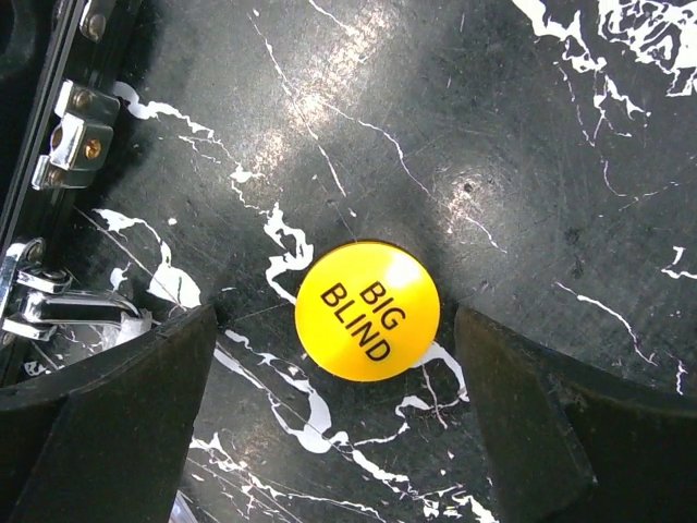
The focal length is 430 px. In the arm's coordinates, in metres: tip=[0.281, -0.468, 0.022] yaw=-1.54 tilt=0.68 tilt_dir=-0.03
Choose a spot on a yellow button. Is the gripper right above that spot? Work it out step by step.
Yellow button: at (368, 305)
Where the gripper would land: (335, 317)
Offset right in the image ≈ 0.011 m
Offset up in the image ≈ 0.006 m
Image right, in the arm's axes = (cos(yaw), sin(yaw)) = (cos(-1.54), sin(-1.54)) = (0.031, -1.000)
Image up, in the arm's axes = (-sin(yaw), cos(yaw)) = (1.000, 0.031)
Move = offset right · image right + offset up · image up = 0.011 · (0.031, -1.000) + 0.006 · (1.000, 0.031) = (0.006, -0.011) m
Target = tip + move = (0.281, -0.468) + (0.006, -0.011) = (0.287, -0.479) m
Distance to move = √(0.006² + (-0.011)²) = 0.013 m
Lined up (within 0.02 m)? 0.013 < 0.02, so yes
